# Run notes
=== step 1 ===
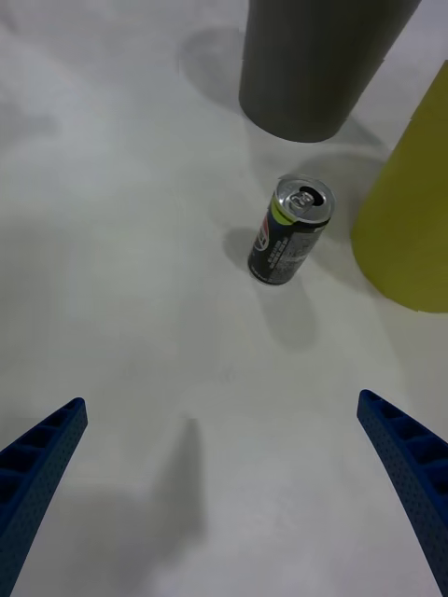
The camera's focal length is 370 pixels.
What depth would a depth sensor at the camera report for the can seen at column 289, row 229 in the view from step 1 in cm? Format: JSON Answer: {"answer_cm": 29.9}
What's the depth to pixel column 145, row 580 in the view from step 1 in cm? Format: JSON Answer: {"answer_cm": 24.0}
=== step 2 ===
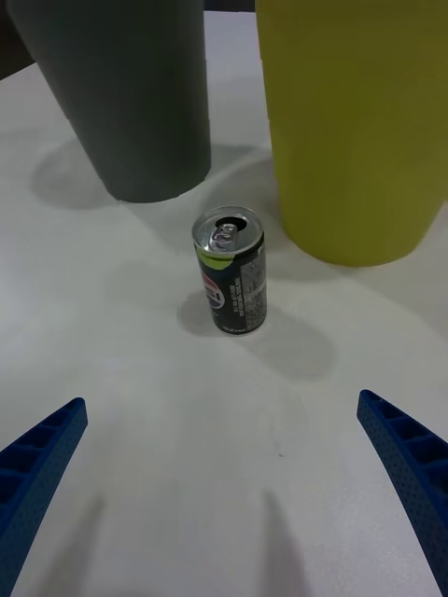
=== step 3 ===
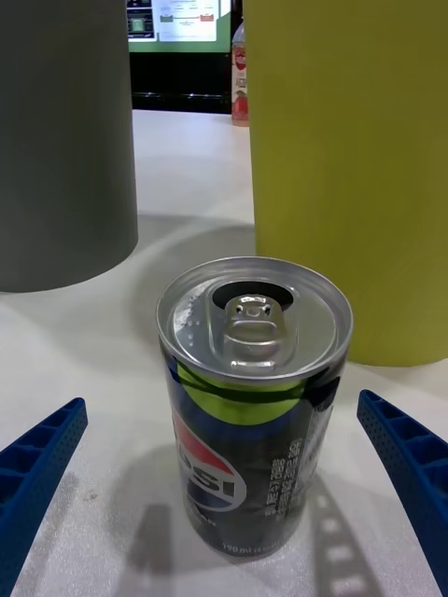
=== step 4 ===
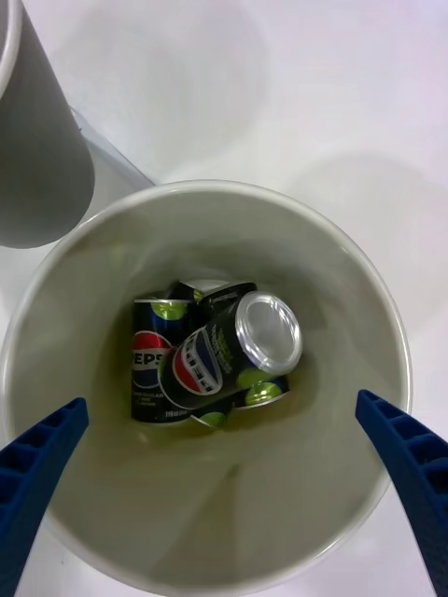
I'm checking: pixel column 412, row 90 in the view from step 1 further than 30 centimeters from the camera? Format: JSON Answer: {"answer": true}
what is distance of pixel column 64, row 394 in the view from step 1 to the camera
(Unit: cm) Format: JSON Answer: {"answer_cm": 28.6}
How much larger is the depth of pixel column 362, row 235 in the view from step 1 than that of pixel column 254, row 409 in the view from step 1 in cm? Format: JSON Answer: {"answer_cm": 8.2}
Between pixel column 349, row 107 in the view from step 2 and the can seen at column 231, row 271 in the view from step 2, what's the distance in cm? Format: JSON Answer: {"answer_cm": 13.3}
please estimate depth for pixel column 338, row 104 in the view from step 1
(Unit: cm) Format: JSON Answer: {"answer_cm": 44.9}
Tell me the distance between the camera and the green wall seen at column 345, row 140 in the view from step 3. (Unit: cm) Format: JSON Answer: {"answer_cm": 15.0}
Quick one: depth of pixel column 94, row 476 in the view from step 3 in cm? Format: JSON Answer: {"answer_cm": 16.7}
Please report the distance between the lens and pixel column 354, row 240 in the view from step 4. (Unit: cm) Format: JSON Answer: {"answer_cm": 42.6}
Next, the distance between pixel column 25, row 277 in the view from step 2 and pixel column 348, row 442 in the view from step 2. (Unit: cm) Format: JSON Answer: {"answer_cm": 36.8}
